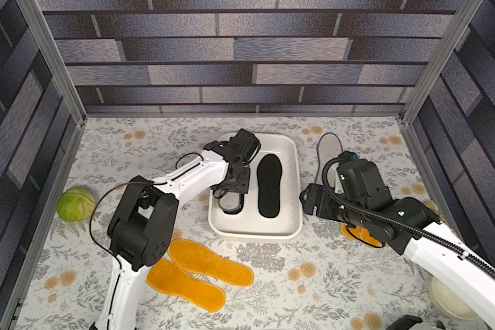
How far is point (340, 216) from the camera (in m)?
0.679
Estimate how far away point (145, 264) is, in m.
0.552
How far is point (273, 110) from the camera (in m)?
1.274
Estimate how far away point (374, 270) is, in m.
0.887
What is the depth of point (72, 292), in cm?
85.2
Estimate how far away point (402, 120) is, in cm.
125.8
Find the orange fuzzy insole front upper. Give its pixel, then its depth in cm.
(190, 256), 89.9 cm
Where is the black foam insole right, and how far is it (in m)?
(270, 168), 1.080 m
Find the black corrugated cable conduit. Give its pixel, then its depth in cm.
(368, 219), 57.8 cm
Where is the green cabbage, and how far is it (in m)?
(77, 203), 0.917 m
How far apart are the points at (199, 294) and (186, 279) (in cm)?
5.2
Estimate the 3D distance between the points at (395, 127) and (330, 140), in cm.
25.0
